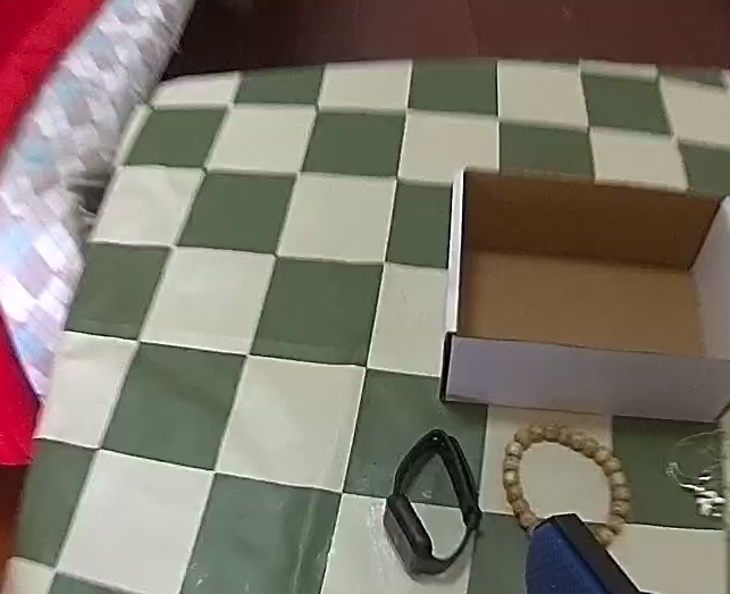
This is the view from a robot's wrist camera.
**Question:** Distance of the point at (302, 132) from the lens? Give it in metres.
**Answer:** About 0.544 m

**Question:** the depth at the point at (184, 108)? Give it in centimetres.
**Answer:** About 57.4 cm

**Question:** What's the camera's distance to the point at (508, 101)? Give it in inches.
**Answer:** About 21.9 in

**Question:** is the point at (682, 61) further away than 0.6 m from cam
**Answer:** Yes

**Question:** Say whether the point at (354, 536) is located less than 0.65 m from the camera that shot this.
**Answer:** Yes

